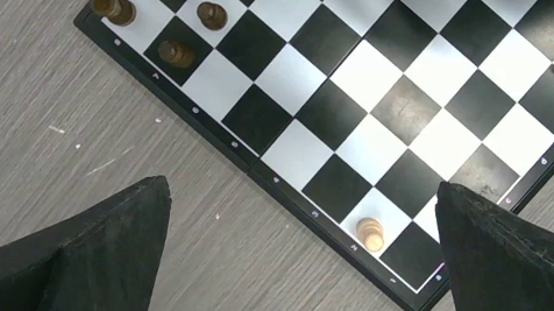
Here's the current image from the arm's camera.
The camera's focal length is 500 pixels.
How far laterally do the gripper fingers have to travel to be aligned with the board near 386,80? 5.0 centimetres right to line up with the board.
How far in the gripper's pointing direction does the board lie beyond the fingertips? Around 13.4 centimetres to go.
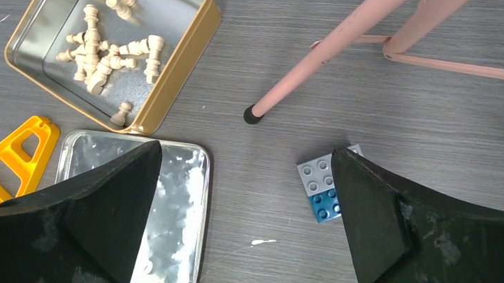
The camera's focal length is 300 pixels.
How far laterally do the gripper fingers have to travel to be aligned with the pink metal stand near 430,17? 13.4 centimetres right to line up with the pink metal stand near 430,17.
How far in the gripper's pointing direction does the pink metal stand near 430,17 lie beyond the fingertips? Around 11.3 centimetres to go.
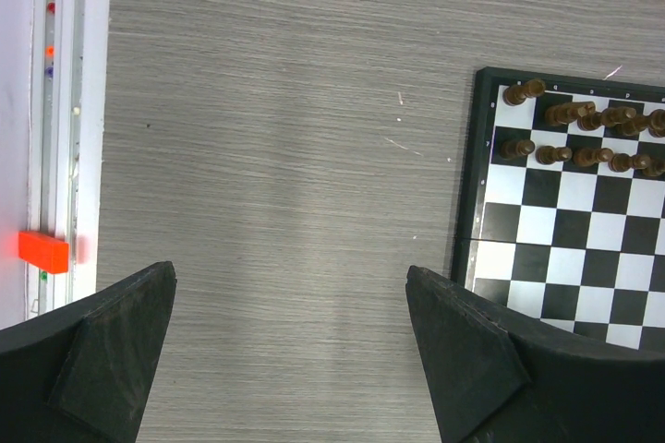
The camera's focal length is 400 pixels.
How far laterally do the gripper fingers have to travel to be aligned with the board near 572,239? 24.1 centimetres right to line up with the board.
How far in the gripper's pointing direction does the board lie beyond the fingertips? Around 12.5 centimetres to go.
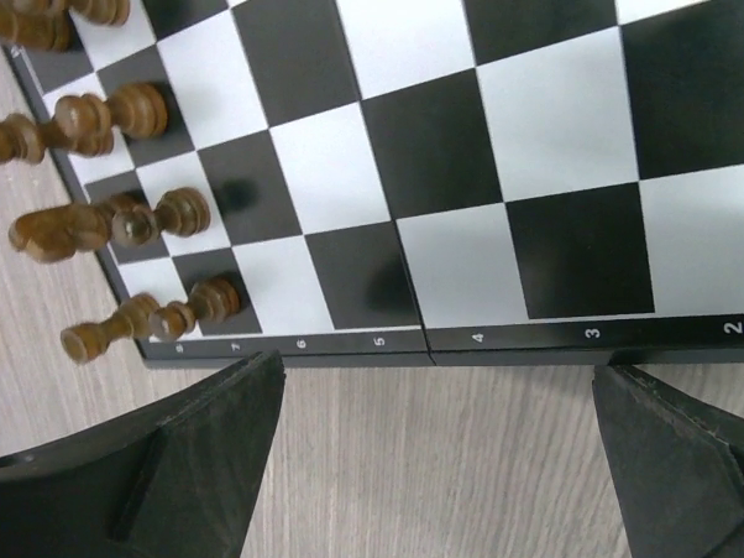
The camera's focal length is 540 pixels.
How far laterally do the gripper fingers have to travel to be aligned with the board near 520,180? 2.2 centimetres right to line up with the board.
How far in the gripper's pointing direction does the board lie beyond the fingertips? Around 2.9 centimetres to go.
